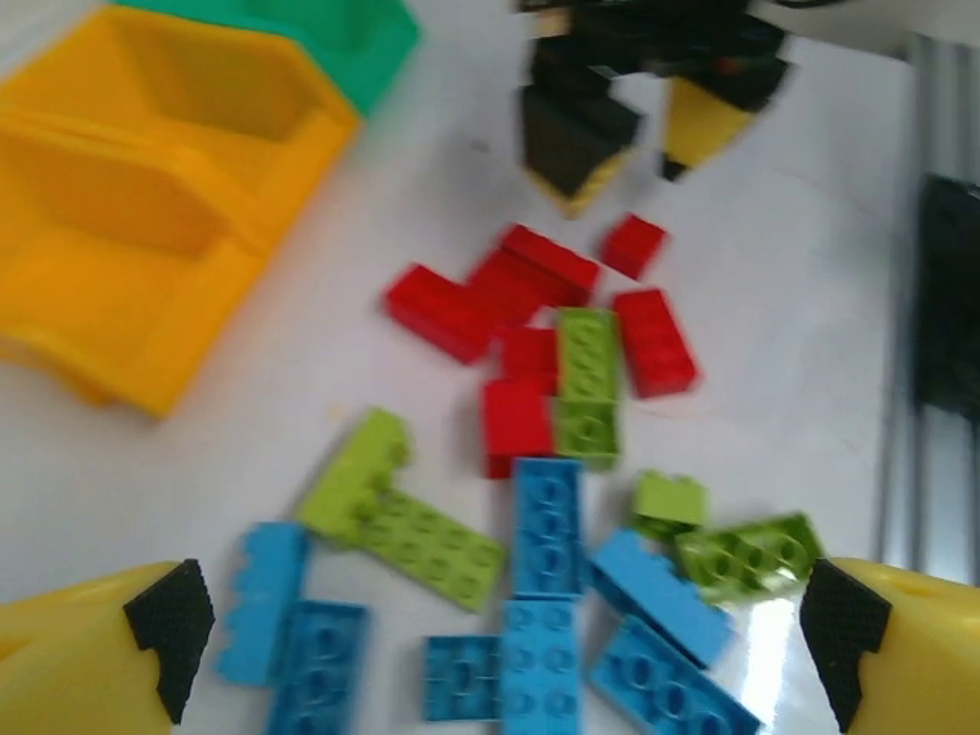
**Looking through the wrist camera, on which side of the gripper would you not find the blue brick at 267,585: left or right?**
Right.

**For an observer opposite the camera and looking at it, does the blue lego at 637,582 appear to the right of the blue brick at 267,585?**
No.

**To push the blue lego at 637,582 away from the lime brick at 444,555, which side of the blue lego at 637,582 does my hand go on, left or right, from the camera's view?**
Left.

